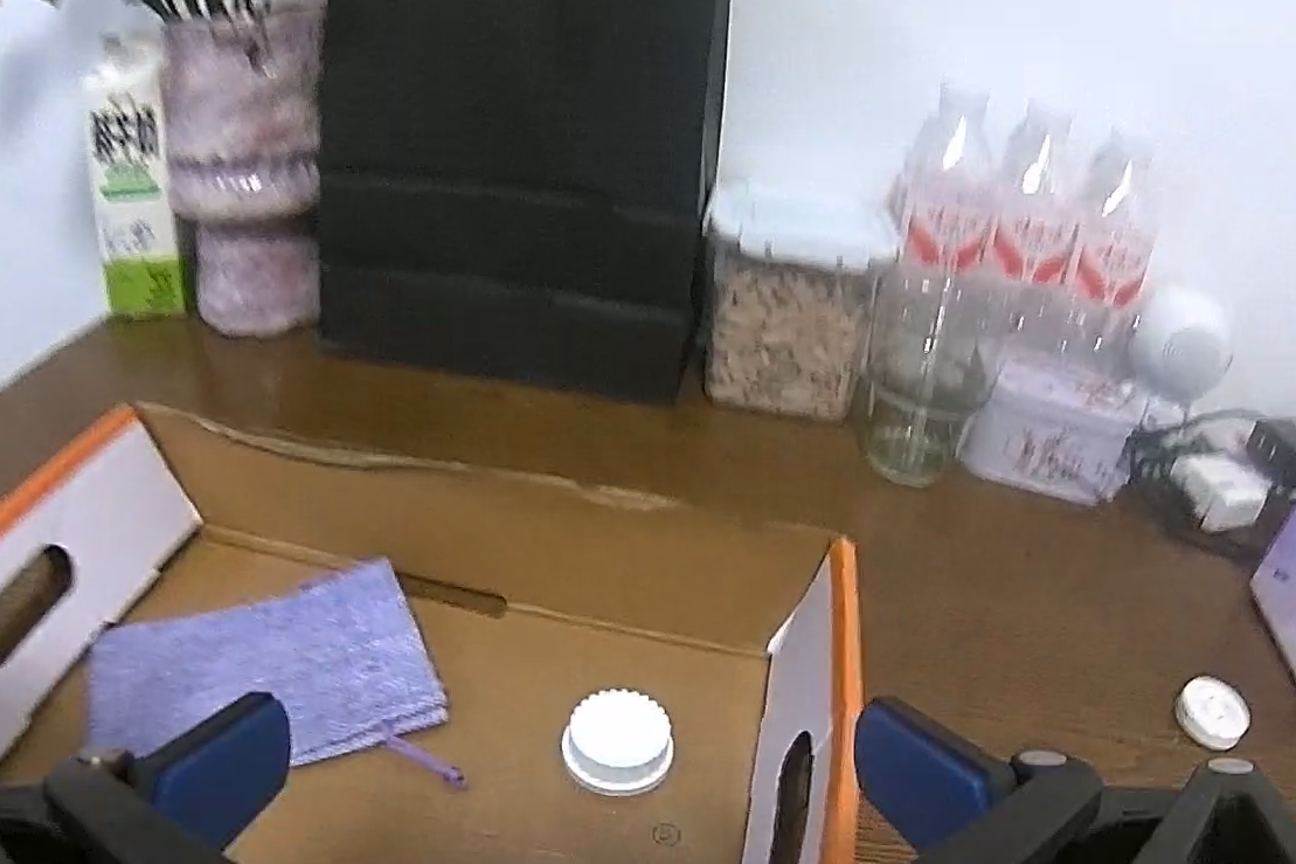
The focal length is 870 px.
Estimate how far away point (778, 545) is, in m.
0.340
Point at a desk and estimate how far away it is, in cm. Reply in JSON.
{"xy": [982, 574], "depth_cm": 43.3}
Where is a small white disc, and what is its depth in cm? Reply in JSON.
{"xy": [1212, 710], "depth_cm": 33.5}
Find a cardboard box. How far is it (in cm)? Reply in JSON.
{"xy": [456, 517], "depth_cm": 37.1}
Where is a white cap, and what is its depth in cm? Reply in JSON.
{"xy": [617, 742], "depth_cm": 31.1}
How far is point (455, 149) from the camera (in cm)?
51.7
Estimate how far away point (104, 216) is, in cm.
60.7
